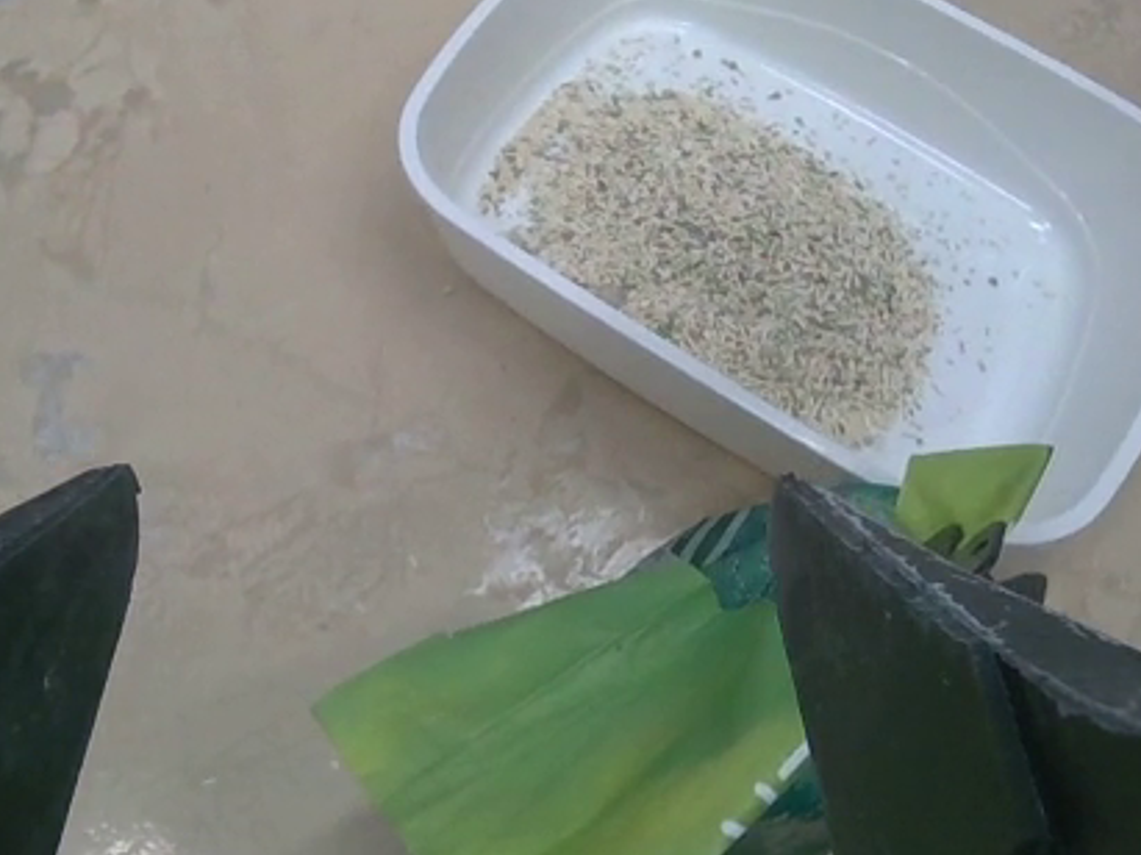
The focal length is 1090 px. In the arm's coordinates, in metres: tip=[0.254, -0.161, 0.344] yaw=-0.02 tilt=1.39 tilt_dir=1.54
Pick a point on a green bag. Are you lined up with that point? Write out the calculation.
Green bag: pixel (589, 770)
Spot straight below the gripper: (427, 743)
Offset right in the picture ≈ 0.041 m
Offset up in the picture ≈ -0.010 m
Picture right, in the arm's axes = (cos(yaw), sin(yaw)) = (cos(-0.02), sin(-0.02)) = (1.000, -0.020)
Picture up, in the arm's axes = (-sin(yaw), cos(yaw)) = (0.020, 1.000)
Move = offset right × picture right + offset up × picture up = 0.041 × (1.000, -0.020) + (-0.010) × (0.020, 1.000) = (0.041, -0.011) m
New position = tip + move = (0.254, -0.161) + (0.041, -0.011) = (0.295, -0.172) m
Distance to move = √(0.041² + (-0.011)²) = 0.042 m
Lined up (within 0.02 m)? 0.042 ≥ 0.02, so no
